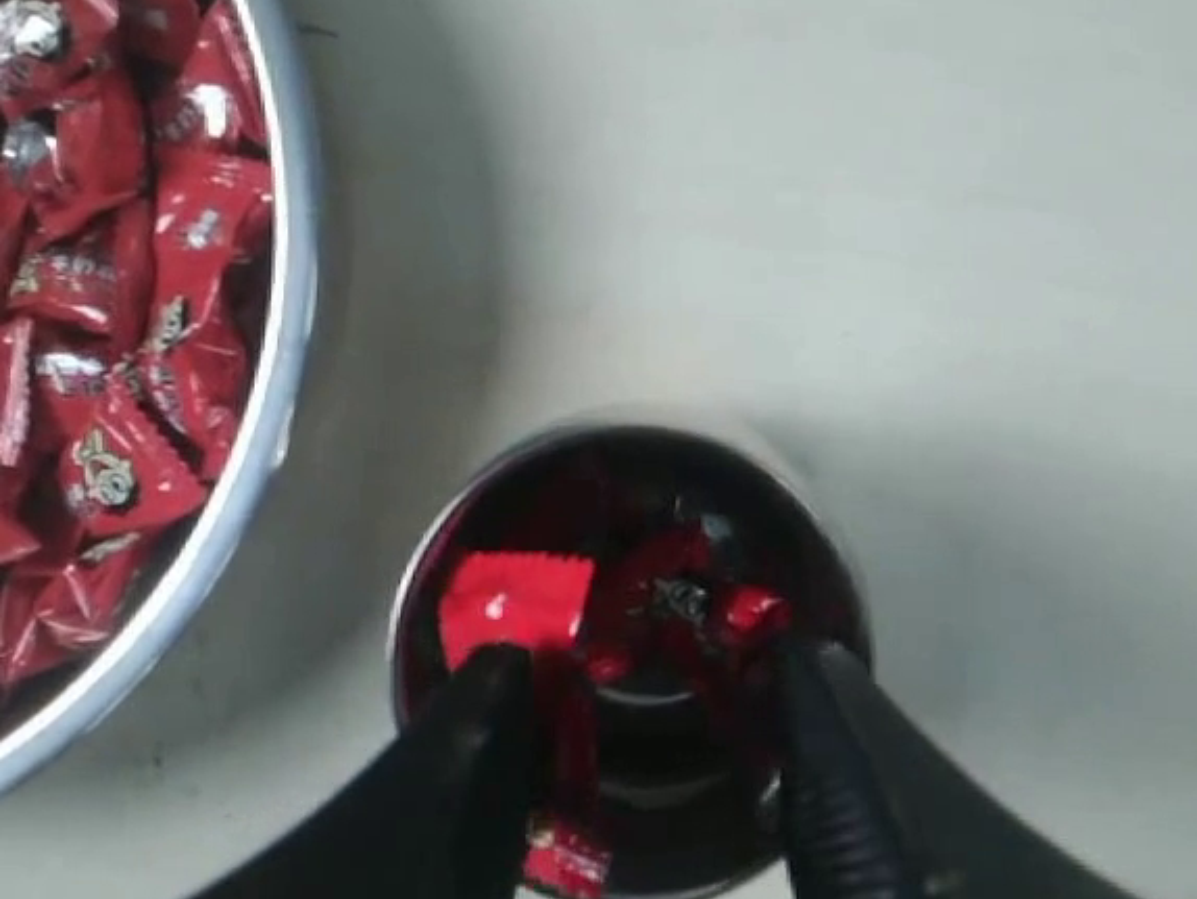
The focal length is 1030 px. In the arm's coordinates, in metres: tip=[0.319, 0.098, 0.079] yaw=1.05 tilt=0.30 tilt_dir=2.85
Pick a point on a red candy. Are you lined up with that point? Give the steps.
Red candy: at (128, 482)
Where the gripper would land: (683, 562)
Gap right in the image: about -0.105 m
Gap up in the image: about 0.017 m
Image right, in the arm's axes = (cos(yaw), sin(yaw)) = (cos(1.05), sin(1.05)) = (0.498, 0.867)
Image up, in the arm's axes = (-sin(yaw), cos(yaw)) = (-0.867, 0.498)
Move = gap right * image right + gap up * image up = -0.105 * (0.498, 0.867) + 0.017 * (-0.867, 0.498) = (-0.067, -0.083) m
Target = tip + move = (0.319, 0.098) + (-0.067, -0.083) = (0.252, 0.015) m
Distance to move = sqrt((-0.067)^2 + (-0.083)^2) = 0.107 m
Lined up (within 0.02 m)? 0.107 >= 0.02, so no
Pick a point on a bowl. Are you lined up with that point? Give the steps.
Bowl: at (63, 708)
Where the gripper would land: (683, 562)
Gap right in the image: about -0.107 m
Gap up in the image: about -0.021 m
Image right, in the arm's axes = (cos(yaw), sin(yaw)) = (cos(1.05), sin(1.05)) = (0.498, 0.867)
Image up, in the arm's axes = (-sin(yaw), cos(yaw)) = (-0.867, 0.498)
Move = gap right * image right + gap up * image up = -0.107 * (0.498, 0.867) + (-0.021) * (-0.867, 0.498) = (-0.035, -0.103) m
Target = tip + move = (0.319, 0.098) + (-0.035, -0.103) = (0.284, -0.005) m
Distance to move = sqrt((-0.035)^2 + (-0.103)^2) = 0.109 m
Lined up (within 0.02 m)? 0.109 >= 0.02, so no
